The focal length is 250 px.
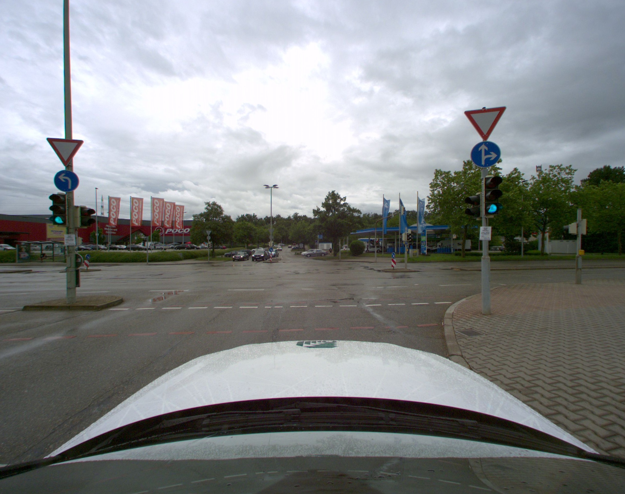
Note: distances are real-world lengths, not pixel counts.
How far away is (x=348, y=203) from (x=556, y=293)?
34.1 metres

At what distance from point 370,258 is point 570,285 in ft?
93.6

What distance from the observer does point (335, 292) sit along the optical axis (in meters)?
9.20

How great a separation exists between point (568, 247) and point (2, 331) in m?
70.1

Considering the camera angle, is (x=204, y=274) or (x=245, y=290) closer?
(x=245, y=290)

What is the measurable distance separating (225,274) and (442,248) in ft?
145

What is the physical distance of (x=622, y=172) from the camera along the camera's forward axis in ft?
146

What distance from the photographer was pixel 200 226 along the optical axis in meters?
42.1

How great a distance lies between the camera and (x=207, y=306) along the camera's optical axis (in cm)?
707

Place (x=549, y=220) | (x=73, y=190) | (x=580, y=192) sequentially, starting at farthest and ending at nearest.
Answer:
(x=549, y=220)
(x=580, y=192)
(x=73, y=190)

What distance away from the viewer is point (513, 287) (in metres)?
8.76

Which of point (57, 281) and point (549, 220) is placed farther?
point (549, 220)

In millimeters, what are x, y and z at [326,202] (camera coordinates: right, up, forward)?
(2227, 7151, 40309)

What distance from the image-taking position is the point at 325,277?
14.2 m

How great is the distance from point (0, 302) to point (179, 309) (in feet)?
21.5

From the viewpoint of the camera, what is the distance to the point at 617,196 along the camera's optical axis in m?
35.2

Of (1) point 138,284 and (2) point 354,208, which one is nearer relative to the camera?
(1) point 138,284

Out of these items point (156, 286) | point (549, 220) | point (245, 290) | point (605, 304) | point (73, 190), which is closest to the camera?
point (605, 304)

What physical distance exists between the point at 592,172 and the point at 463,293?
64374 mm

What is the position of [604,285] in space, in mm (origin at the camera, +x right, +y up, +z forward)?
(11148, -1442, 9374)

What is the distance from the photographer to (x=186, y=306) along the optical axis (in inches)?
275

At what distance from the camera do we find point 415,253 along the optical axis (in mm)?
32736

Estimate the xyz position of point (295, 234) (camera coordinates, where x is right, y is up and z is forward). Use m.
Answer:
(-4.66, 3.24, 66.15)
